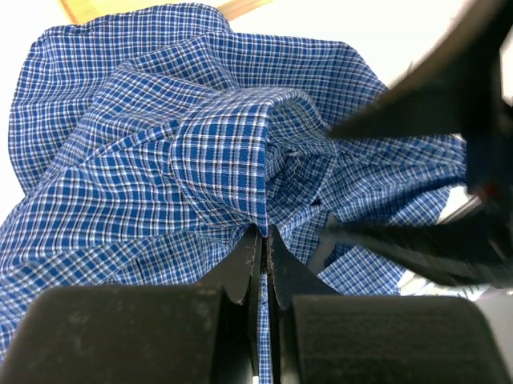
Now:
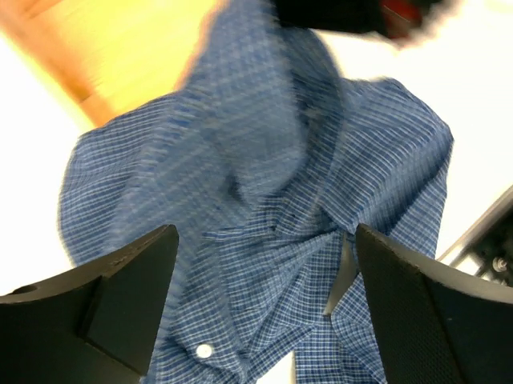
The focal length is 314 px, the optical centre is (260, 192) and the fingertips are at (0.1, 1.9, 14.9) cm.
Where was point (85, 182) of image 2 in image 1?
[47, 98]
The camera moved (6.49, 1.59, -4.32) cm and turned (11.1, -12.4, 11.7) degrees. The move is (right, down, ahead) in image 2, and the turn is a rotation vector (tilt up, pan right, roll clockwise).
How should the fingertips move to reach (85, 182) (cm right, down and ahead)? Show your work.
In image 1: (47, 98)
Lens distortion: small
With the camera's turn undone = (47, 98) rotated by (-11.1, 12.4, -11.7) degrees = (132, 200)
Disparity in x = 132 - 85 = 47 px
Pixels from centre = 132 - 260 = -128 px
Depth = (focal length · move right - pixels from centre · move ahead) / disparity = (314 · 6.49 - (-128) · (-4.32)) / 47 = (2037.86 - 552.96) / 47 = 1484.9 / 47 = 31.6 cm
Right of the camera ≈ -17.8 cm
Down from the camera ≈ -1.0 cm
Offset = (right, down, depth) - fingertips = (-17.8, -1.0, 31.6) - (0.1, 1.9, 14.9) = (-17.9, -2.9, 16.7) cm
Between the fingers? no
